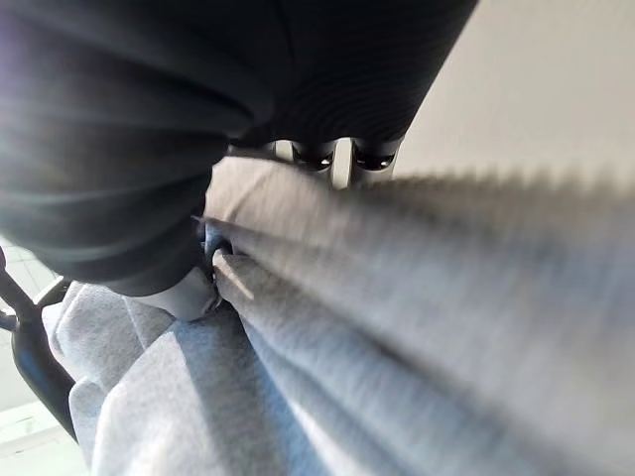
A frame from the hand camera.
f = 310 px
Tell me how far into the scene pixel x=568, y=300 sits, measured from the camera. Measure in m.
That's 0.073 m.

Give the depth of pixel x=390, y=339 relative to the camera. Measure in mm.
Pixel x=390, y=339 sits about 88 mm away.

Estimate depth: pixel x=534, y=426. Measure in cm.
I'd say 6.2 cm.

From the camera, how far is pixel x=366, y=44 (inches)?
About 2.3 in from the camera.

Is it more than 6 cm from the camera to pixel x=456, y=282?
Yes

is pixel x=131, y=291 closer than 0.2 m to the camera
Yes

